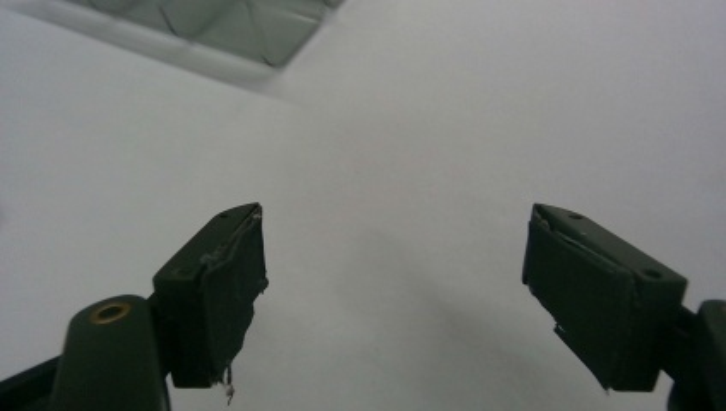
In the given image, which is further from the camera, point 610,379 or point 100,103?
point 100,103

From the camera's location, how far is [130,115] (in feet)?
0.611

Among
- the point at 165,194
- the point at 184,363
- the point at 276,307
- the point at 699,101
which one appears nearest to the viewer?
the point at 184,363

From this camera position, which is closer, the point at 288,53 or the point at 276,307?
the point at 276,307

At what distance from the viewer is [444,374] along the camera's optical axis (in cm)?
12.5

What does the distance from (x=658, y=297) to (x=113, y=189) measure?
19.1 centimetres

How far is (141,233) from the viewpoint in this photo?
15.2 centimetres

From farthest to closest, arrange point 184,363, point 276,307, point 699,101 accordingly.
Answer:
point 699,101
point 276,307
point 184,363

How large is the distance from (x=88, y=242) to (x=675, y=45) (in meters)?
0.309

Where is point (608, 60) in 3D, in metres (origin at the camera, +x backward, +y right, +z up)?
(-0.200, 0.134, 0.078)

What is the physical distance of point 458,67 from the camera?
19.9 cm

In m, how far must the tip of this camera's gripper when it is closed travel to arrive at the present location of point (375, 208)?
0.045

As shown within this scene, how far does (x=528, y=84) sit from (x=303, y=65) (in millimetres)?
119

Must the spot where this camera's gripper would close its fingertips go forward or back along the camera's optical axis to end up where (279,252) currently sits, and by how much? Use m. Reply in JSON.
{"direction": "forward", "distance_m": 0.035}

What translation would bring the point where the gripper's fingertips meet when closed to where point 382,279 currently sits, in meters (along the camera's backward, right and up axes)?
(-0.029, -0.001, -0.022)

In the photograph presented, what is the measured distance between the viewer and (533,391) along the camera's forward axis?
0.122 m

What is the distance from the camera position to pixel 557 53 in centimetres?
20.4

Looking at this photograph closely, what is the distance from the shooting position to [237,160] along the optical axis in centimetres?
17.1

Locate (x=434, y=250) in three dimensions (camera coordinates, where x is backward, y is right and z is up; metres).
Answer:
(-0.147, 0.028, -0.018)

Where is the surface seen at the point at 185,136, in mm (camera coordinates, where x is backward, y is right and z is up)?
(-179, -85, 33)

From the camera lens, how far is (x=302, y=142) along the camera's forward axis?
175mm

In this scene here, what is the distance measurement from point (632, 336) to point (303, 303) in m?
0.101

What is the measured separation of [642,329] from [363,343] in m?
0.086

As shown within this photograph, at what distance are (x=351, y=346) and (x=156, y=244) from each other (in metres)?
0.088

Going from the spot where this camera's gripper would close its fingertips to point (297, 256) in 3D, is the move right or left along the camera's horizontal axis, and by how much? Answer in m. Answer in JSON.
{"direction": "left", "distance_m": 0.034}

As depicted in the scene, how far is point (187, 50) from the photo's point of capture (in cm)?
21.1
